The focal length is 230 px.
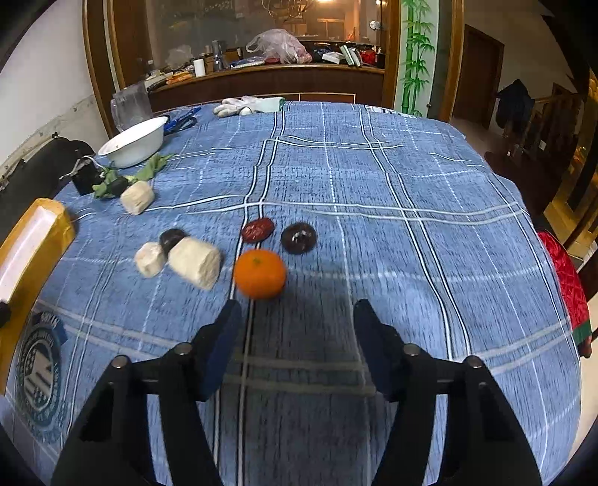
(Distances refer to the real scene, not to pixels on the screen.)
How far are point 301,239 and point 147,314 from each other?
13.7 centimetres

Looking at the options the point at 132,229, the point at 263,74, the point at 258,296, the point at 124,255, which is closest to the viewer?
the point at 258,296

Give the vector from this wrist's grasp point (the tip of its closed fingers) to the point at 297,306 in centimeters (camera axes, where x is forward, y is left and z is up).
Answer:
(2.4, 0.0, -0.4)

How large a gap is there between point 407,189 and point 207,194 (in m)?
0.23

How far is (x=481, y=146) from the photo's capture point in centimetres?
221.9

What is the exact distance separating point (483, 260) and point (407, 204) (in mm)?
100

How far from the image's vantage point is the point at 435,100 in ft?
2.24

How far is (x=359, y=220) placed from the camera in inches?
8.09

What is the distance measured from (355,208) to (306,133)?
193 mm

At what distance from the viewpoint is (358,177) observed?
253mm

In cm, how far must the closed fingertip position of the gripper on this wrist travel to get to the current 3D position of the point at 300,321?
2.1

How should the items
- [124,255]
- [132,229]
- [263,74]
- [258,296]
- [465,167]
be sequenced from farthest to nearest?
1. [263,74]
2. [465,167]
3. [132,229]
4. [124,255]
5. [258,296]

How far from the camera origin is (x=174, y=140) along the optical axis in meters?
0.37

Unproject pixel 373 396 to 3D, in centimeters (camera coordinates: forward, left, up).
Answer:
(10.9, -4.5, -8.8)

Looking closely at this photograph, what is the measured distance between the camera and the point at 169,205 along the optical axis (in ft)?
0.76

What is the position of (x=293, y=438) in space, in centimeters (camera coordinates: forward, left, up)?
(9.5, 0.1, -10.7)

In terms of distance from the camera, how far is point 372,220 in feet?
0.68

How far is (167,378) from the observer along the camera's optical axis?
0.06 metres

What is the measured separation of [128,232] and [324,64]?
78.0 centimetres

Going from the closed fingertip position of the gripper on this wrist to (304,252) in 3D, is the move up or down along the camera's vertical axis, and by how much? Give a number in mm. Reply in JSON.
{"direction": "up", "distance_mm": 32}

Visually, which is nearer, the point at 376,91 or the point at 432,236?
the point at 432,236

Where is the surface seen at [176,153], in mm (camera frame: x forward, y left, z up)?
(327, 201, 157)

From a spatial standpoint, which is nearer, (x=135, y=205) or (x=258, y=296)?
(x=258, y=296)

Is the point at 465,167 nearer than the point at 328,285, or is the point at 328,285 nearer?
the point at 328,285

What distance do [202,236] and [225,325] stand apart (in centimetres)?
12.5

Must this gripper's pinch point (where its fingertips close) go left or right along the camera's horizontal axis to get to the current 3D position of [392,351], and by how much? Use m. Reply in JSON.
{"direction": "right", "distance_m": 0.035}

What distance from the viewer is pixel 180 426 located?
0.133 ft
